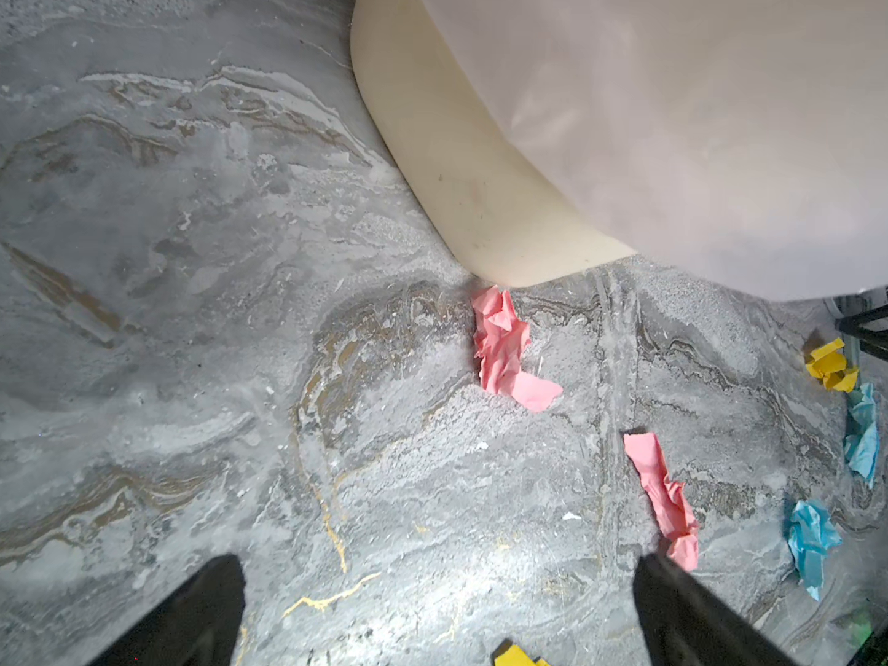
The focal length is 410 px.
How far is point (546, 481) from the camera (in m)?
0.26
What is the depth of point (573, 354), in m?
0.29
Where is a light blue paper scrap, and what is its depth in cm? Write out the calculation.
Position in the image: (860, 400)
Edges: (861, 384), (861, 476)
Size in pixels = 476 - 384 = 92 px
Real size ≈ 9.3 cm
Distance from the camera = focal length * real size / size in pixels = 410 * 9.3 / 92 = 41.4 cm
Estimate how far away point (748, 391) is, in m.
0.37
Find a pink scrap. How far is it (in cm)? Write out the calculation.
Position in the image: (503, 333)
Edges: (475, 297), (534, 411)
Size in pixels = sqrt((534 - 475)^2 + (411 - 297)^2) = 128 px
Real size ≈ 7.3 cm
Distance from the camera = focal length * real size / size in pixels = 410 * 7.3 / 128 = 23.4 cm
